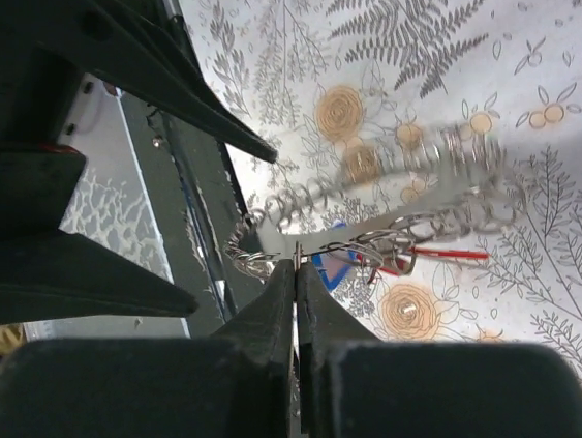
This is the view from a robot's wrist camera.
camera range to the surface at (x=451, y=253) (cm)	25
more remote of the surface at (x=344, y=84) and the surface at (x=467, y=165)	surface at (x=344, y=84)
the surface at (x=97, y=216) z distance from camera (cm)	52
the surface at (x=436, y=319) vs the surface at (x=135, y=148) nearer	surface at (x=436, y=319)
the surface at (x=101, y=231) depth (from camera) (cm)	51
